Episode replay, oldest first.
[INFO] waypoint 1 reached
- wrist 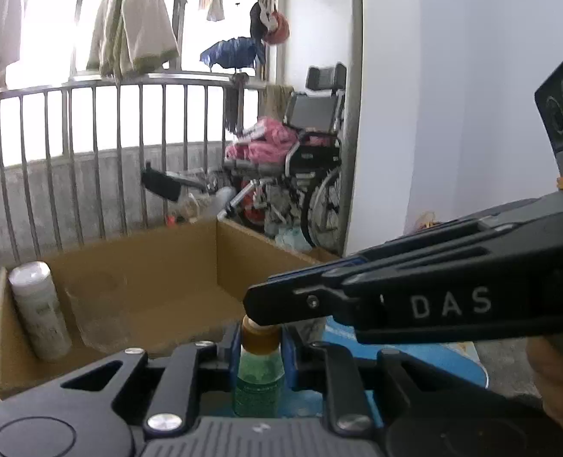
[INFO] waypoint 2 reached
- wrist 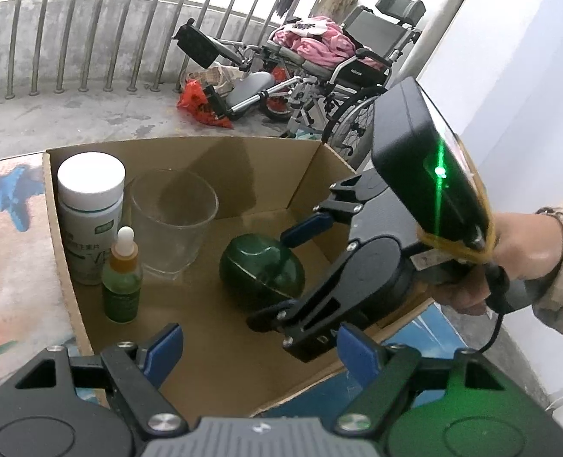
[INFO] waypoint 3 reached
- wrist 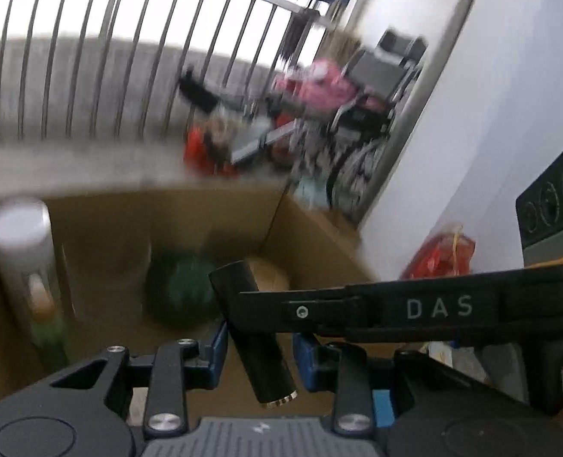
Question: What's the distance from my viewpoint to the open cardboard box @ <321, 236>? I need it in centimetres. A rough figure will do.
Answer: 34 cm

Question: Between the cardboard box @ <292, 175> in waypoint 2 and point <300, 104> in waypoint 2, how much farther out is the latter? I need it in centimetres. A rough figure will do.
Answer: 91 cm

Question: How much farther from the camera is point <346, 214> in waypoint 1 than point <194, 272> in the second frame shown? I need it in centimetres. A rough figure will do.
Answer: 133 cm

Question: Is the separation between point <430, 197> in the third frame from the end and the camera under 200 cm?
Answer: Yep

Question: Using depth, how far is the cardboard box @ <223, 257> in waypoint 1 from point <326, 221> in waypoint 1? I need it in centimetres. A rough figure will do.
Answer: 139 cm

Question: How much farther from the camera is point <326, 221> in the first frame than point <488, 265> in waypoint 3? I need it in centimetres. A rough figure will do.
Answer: 38 cm

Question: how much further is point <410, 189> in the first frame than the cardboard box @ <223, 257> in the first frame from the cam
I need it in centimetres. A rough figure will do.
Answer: 73 cm

